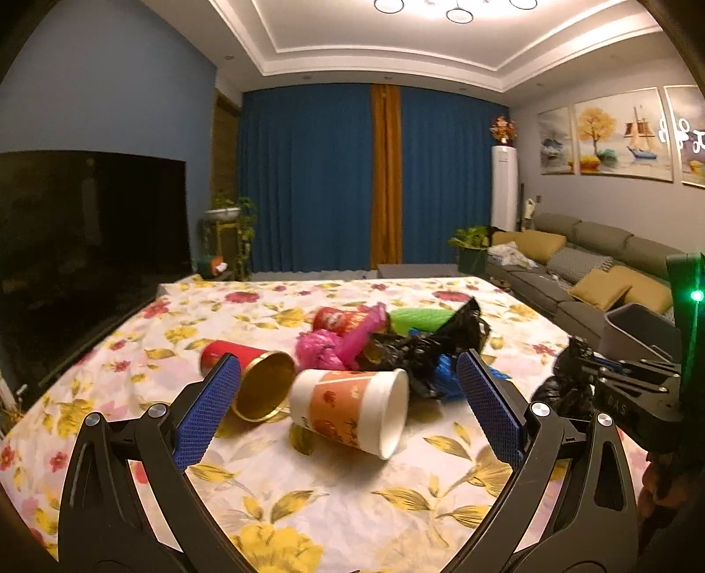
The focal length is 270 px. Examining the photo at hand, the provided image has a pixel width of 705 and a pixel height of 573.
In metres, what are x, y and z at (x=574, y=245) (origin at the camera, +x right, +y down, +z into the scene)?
(2.140, -0.333, 1.860)

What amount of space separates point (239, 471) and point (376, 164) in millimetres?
3279

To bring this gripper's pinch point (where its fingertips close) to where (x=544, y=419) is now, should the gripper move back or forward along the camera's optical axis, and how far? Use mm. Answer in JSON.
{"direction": "back", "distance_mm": 76}

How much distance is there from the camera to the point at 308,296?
0.520 meters

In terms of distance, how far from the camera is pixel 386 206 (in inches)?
124.41

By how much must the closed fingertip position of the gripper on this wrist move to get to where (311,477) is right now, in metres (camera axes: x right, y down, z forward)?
(-0.028, 0.110, 0.027)

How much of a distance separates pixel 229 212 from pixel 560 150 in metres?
3.428

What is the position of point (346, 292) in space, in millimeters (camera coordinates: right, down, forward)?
(-6, 24, 543)

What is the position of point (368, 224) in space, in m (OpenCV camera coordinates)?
(0.230, -0.684, 3.221)

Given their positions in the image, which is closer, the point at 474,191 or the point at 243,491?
the point at 243,491

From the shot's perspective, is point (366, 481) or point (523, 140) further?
point (523, 140)

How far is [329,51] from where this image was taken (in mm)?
2133

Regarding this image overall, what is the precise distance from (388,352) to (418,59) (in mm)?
3339

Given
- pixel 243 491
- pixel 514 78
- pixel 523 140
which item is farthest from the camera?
pixel 523 140

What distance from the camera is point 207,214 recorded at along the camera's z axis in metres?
1.944

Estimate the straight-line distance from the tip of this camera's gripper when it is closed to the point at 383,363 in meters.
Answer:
0.101

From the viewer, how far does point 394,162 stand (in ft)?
9.873

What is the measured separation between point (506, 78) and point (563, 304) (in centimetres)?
281.9

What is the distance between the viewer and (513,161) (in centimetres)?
268.8

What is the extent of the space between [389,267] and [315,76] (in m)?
2.441

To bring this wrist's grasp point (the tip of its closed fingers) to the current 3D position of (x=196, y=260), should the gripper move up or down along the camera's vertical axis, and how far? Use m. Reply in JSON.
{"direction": "up", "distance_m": 0.200}

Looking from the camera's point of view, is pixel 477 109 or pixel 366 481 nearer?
pixel 366 481

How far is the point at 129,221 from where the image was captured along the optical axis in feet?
3.303

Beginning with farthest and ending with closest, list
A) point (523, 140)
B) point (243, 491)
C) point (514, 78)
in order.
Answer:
point (523, 140), point (514, 78), point (243, 491)

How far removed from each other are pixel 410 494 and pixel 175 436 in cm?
16.4

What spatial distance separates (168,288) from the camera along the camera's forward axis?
53.5 centimetres

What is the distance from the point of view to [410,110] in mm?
2823
